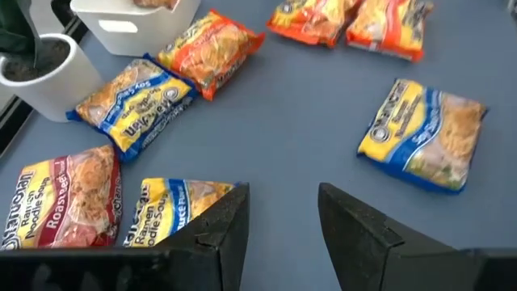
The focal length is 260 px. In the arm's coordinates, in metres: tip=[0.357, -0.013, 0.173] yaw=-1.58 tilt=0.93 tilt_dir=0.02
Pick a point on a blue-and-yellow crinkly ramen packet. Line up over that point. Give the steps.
Blue-and-yellow crinkly ramen packet: at (418, 141)
Spot straight below the gripper: (279, 265)
Gap right in the picture ~ 0.157 m
Gap up in the picture ~ 0.116 m
Picture right, in the arm's axes = (cos(yaw), sin(yaw)) = (cos(-1.58), sin(-1.58)) = (-0.009, -1.000)
Picture up, in the arm's axes = (-sin(yaw), cos(yaw)) = (1.000, -0.009)
Move = gap right * picture right + gap up * picture up = 0.157 * (-0.009, -1.000) + 0.116 * (1.000, -0.009) = (0.115, -0.158) m
New position = tip + move = (0.357, -0.013) + (0.115, -0.158) = (0.472, -0.171) m
Distance to move = sqrt(0.115**2 + (-0.158)**2) = 0.195 m
Already lined up (within 0.02 m)? 0.195 >= 0.02, so no
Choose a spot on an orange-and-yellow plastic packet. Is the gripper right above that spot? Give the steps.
Orange-and-yellow plastic packet: at (384, 31)
Spot straight below the gripper: (279, 265)
Gap right in the picture ~ 0.166 m
Gap up in the picture ~ 0.305 m
Picture right, in the arm's axes = (cos(yaw), sin(yaw)) = (cos(-1.58), sin(-1.58)) = (-0.009, -1.000)
Picture up, in the arm's axes = (-sin(yaw), cos(yaw)) = (1.000, -0.009)
Move = gap right * picture right + gap up * picture up = 0.166 * (-0.009, -1.000) + 0.305 * (1.000, -0.009) = (0.304, -0.169) m
New position = tip + move = (0.357, -0.013) + (0.304, -0.169) = (0.661, -0.182) m
Distance to move = sqrt(0.304**2 + (-0.169)**2) = 0.348 m
Lined up (within 0.02 m)? 0.348 >= 0.02, so no
